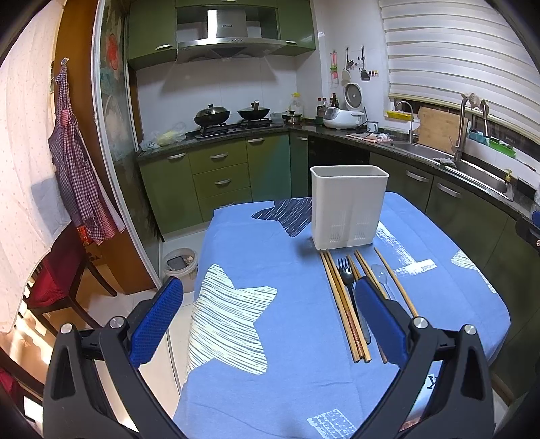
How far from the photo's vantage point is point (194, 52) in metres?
1.26

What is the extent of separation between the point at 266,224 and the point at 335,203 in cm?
20.7

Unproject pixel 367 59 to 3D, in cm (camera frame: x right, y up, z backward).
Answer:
(83.0, 135.2, -119.4)

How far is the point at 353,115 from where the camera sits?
1.39m

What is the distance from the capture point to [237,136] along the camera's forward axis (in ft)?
5.06

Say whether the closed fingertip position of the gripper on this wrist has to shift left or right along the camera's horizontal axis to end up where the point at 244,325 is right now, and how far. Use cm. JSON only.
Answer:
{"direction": "left", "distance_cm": 3.5}

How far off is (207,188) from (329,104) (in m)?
1.42

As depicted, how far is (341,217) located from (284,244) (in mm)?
137

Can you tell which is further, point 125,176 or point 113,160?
point 125,176

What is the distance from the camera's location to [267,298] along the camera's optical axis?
32.4 centimetres

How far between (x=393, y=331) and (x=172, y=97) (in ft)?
7.22

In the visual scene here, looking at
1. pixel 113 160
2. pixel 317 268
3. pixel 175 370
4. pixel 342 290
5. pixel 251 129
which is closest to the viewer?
pixel 342 290

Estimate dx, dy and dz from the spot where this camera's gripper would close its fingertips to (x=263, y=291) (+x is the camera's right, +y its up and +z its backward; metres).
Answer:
(-0.009, -0.083, -0.207)

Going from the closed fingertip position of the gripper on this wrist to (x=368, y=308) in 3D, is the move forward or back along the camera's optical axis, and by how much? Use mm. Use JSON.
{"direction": "back", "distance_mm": 42}

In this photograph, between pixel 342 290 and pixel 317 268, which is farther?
pixel 317 268

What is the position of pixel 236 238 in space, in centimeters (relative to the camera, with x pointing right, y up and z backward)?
(-7.4, -4.1, -47.4)

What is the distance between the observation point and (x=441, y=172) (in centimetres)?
63.6

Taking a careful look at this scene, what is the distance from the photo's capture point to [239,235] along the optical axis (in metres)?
0.49

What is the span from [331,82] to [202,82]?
1282 mm

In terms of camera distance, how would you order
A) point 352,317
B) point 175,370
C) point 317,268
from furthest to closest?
point 175,370 → point 317,268 → point 352,317

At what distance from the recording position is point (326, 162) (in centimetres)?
139.2

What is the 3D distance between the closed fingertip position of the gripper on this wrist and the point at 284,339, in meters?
0.18

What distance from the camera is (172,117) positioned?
1.69m

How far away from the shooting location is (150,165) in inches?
53.26

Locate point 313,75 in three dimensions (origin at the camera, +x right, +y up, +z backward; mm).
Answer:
(470, 1519, -1744)

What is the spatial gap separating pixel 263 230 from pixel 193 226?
1.43 m
